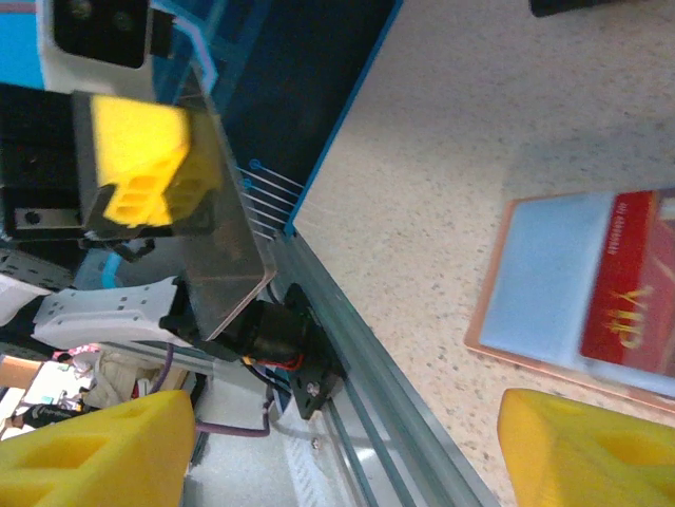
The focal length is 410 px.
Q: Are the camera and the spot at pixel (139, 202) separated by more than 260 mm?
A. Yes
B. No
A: B
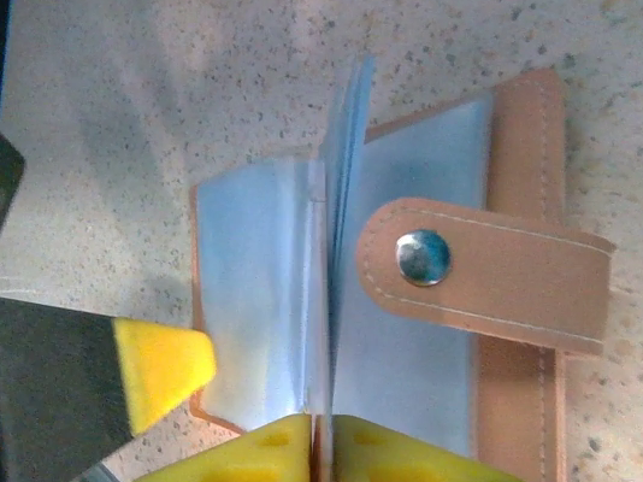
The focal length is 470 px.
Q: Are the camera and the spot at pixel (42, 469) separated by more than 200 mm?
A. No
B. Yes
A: A
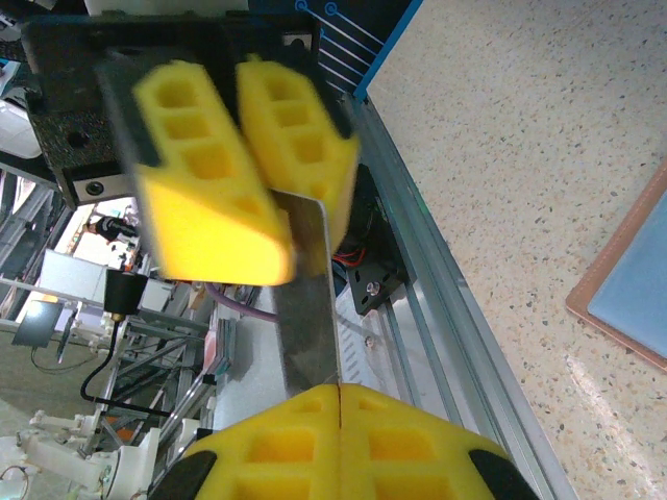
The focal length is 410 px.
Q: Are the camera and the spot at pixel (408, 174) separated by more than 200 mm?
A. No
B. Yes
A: B
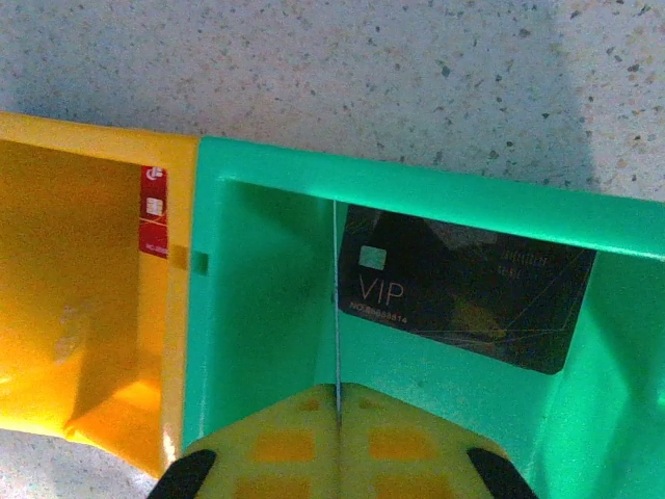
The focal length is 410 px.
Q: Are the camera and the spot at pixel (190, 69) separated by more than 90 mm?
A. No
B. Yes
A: B
